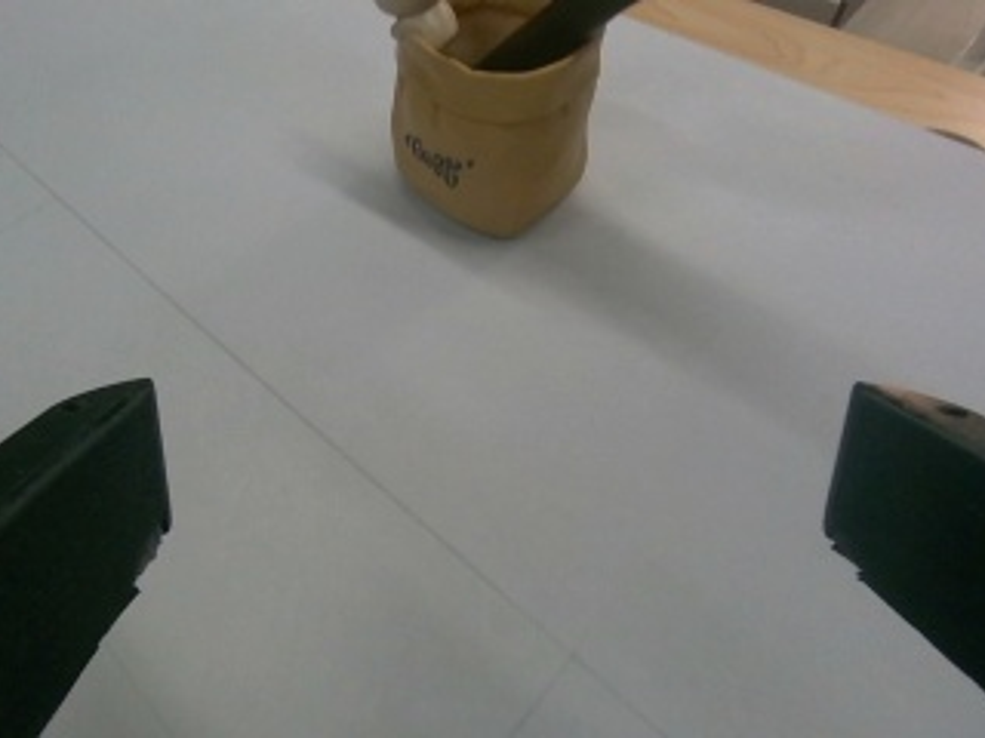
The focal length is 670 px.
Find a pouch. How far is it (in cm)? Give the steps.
Position in the image: (490, 127)
Opposite edges: (395, 107), (586, 124)
Size in pixels = √((586 − 395)² + (124 − 107)²) = 192 px
True size ≈ 7.5 cm
Distance = focal length × true size / size in pixels = 670 × 7.5 / 192 = 26.2 cm
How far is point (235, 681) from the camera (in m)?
0.193
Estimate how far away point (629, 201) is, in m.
0.297
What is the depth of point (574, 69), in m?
0.230
